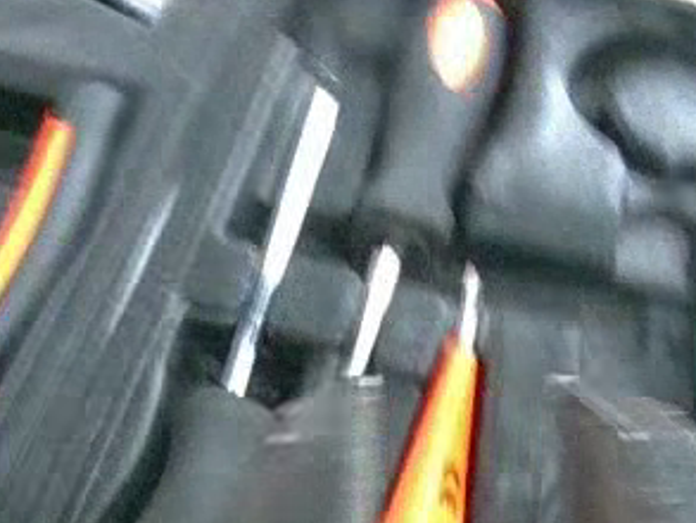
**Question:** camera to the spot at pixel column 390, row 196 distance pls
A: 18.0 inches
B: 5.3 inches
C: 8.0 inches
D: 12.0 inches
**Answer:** C

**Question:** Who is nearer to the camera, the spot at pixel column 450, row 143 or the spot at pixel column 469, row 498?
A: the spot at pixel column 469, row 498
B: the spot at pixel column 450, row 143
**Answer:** A

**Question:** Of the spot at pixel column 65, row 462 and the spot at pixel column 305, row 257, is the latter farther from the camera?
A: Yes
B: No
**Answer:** A

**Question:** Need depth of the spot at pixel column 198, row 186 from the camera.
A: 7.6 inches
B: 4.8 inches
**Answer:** A

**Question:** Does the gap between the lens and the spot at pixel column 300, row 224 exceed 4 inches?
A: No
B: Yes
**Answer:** B

